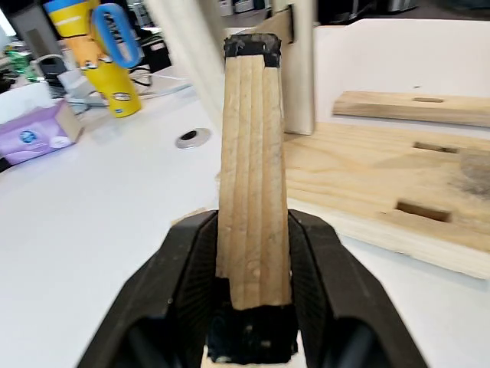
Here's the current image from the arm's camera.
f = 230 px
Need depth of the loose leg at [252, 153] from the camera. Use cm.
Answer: 10.1
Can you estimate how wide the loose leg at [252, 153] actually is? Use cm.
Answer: 2.7
